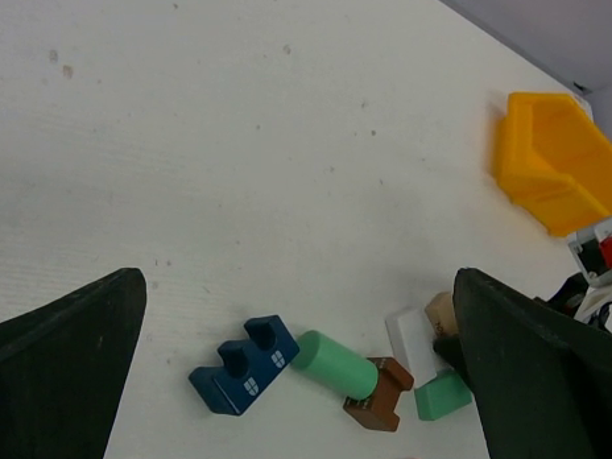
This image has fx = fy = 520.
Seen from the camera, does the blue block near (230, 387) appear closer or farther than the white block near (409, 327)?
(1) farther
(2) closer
2
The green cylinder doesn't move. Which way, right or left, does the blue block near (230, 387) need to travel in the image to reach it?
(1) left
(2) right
2
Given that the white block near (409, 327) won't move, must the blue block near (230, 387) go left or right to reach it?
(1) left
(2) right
2
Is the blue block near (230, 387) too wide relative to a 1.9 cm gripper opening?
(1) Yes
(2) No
1
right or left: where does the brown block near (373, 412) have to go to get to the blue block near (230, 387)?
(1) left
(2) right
1
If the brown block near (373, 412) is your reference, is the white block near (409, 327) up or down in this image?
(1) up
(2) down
1
